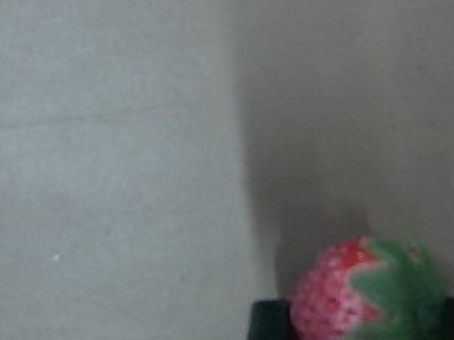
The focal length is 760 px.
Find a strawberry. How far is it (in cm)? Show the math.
Location: (366, 304)
Opposite edges: (292, 324), (439, 327)
Span in pixels = sqrt((439 - 292)**2 + (327 - 324)**2) = 147 px
Physical span ~ 2.8 cm
Distance = focal length * physical span / span in pixels = 760 * 2.8 / 147 = 14.5 cm
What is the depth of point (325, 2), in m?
0.15
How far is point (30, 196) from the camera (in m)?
0.16
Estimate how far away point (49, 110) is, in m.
0.15
